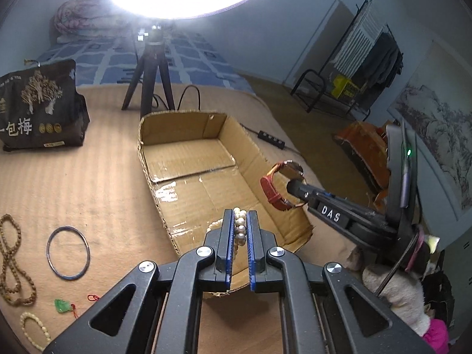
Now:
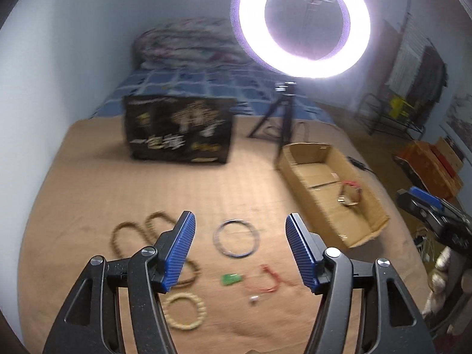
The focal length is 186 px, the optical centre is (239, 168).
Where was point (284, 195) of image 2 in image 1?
[138, 188]
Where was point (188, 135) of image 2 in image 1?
[34, 115]
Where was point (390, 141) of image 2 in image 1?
[330, 120]
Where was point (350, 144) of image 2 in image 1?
[270, 116]
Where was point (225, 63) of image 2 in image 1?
hidden
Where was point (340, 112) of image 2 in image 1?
[275, 88]
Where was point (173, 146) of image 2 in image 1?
[26, 131]
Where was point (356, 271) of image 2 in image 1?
on the gripper
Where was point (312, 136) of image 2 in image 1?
[212, 105]
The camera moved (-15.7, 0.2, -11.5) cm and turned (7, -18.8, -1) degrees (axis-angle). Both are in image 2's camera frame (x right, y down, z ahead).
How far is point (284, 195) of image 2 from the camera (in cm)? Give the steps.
Same point in image 1: (138, 188)
Lens distortion: too large to triangulate
Estimated depth ≈ 38.2 cm
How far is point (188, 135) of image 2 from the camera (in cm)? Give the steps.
Same point in image 1: (34, 115)
Lens distortion: too large to triangulate
Estimated depth ≈ 36.4 cm
